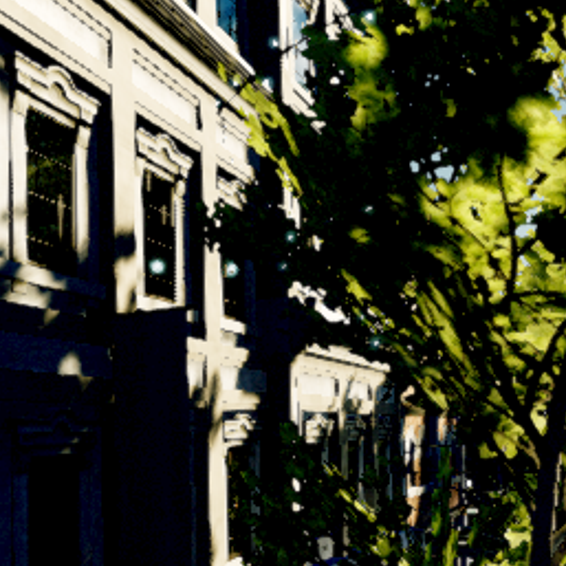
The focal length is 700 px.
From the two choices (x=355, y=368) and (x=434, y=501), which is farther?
(x=355, y=368)

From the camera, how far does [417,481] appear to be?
52.5 feet

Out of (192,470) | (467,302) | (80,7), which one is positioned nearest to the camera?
(467,302)

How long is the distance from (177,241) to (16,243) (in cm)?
243

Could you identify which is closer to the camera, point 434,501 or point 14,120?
point 434,501

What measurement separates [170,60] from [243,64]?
1.38 metres

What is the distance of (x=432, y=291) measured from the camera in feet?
17.1

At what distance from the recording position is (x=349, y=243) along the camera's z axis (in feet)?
16.8

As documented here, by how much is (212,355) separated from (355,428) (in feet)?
14.4

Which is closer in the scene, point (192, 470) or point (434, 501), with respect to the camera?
point (434, 501)

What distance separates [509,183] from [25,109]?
4.20 metres

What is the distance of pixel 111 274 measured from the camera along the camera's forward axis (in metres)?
6.83

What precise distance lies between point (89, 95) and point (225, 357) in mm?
3223

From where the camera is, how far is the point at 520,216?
417cm

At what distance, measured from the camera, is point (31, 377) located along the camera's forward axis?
5.64m

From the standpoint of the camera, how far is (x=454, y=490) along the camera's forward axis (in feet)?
63.7

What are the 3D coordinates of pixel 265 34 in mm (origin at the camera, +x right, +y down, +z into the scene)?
(-246, -3330, 10505)

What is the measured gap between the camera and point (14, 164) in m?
6.10

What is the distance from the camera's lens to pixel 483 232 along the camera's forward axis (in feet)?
14.4

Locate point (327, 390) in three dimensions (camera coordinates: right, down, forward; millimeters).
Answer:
(671, 1723, 10632)

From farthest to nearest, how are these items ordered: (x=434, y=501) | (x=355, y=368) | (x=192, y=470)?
(x=355, y=368)
(x=192, y=470)
(x=434, y=501)

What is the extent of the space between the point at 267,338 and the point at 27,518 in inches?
181

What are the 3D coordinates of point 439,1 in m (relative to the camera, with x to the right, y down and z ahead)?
(1.47, -2.55, 7.13)
